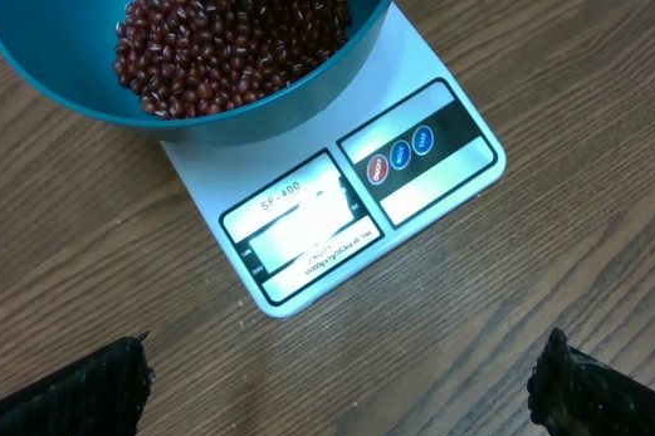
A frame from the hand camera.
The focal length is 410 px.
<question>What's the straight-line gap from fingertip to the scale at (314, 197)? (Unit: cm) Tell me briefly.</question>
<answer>12.6 centimeters from the fingertips.</answer>
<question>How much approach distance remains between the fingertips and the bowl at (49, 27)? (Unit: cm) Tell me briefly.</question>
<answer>Roughly 12.2 centimeters.</answer>
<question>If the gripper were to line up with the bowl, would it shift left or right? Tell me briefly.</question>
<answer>Left, I think.</answer>
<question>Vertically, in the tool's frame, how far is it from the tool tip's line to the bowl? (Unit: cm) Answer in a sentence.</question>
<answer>Jog 6.9 centimeters up.</answer>
